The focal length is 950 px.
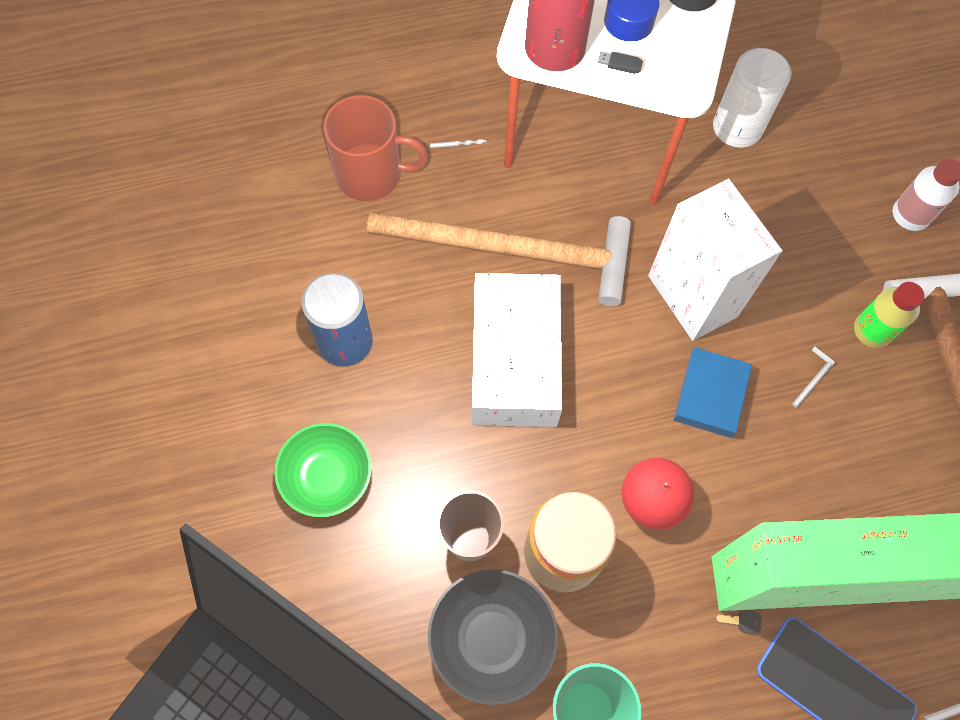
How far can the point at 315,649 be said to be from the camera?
842mm

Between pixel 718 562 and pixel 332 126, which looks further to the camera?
pixel 332 126

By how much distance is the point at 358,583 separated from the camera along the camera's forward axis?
1.027m

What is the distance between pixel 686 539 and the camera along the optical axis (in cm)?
105.0

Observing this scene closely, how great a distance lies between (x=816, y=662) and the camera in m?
0.997

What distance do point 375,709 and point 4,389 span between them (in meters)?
0.588

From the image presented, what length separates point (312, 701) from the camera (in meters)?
0.972

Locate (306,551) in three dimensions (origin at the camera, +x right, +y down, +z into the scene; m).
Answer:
(-0.190, 0.210, 1.038)

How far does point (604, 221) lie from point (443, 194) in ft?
0.677

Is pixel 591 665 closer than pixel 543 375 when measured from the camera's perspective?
Yes

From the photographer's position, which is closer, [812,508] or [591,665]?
[591,665]

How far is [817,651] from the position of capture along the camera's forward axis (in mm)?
1001

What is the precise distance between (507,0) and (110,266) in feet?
2.107

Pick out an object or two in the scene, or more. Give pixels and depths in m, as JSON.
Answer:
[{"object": "cup", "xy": [470, 524], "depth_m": 1.048}, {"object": "bowl", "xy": [492, 637], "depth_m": 1.005}]

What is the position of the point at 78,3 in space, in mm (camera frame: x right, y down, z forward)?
(-551, -489, 1300)

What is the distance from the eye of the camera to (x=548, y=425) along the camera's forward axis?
1.088 meters

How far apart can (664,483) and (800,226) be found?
1.357ft

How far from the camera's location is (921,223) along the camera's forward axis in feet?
3.859
